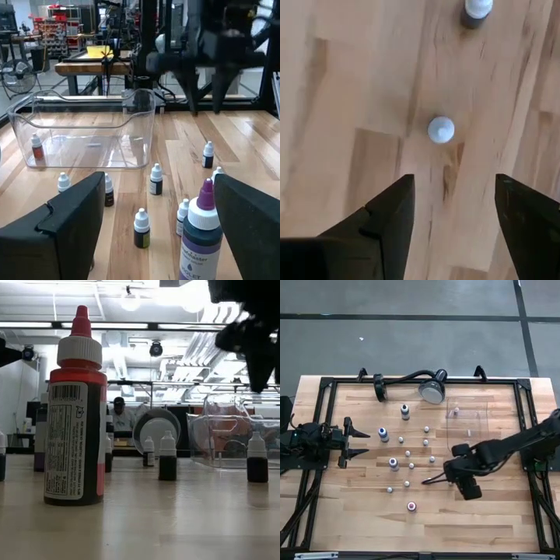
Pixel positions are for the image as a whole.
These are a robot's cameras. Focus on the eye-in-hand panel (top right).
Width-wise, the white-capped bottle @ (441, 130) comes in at 2 centimetres.
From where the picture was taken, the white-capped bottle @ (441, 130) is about 17 centimetres away.
